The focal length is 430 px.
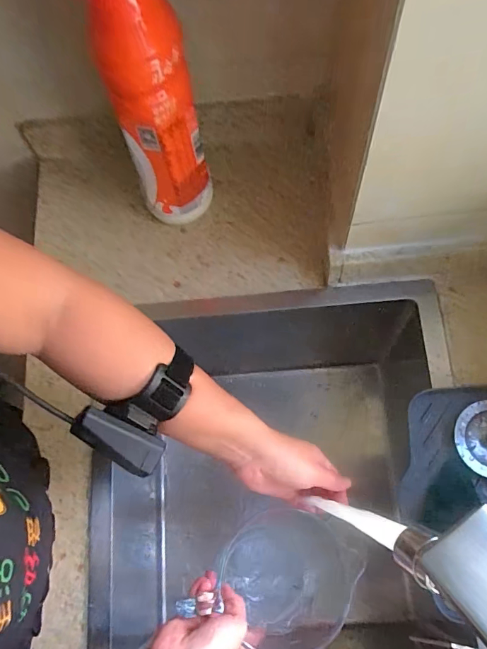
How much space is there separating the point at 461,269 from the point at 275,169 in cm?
28.5

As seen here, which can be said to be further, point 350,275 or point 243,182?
point 243,182

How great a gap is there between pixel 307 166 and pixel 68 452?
1.603 feet

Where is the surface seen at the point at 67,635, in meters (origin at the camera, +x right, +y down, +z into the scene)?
(-0.187, 0.327, 0.385)

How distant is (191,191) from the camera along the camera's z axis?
0.58m

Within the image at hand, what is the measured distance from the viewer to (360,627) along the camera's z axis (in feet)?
1.64

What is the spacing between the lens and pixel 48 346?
12.13 inches

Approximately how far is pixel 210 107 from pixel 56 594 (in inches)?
24.53

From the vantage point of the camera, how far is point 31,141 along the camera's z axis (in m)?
0.69

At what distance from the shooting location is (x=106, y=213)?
652 millimetres

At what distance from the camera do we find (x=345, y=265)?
0.52 metres

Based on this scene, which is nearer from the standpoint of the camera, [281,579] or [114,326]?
[114,326]

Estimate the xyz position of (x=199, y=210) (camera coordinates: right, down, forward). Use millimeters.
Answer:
(-55, -131, 606)

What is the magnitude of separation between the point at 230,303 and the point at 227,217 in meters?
0.13

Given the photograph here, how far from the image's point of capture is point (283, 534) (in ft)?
1.59

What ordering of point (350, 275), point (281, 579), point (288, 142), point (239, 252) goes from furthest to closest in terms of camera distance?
point (288, 142), point (239, 252), point (350, 275), point (281, 579)

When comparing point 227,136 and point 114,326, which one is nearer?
point 114,326

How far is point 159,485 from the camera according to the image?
0.63 metres

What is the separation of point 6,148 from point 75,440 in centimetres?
44.4

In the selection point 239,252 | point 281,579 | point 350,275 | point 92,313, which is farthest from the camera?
point 239,252

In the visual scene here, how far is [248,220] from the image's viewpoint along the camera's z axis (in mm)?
617

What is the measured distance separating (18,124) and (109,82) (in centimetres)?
28.0

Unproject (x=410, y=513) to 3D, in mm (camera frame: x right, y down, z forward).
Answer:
(193, 220, 452)
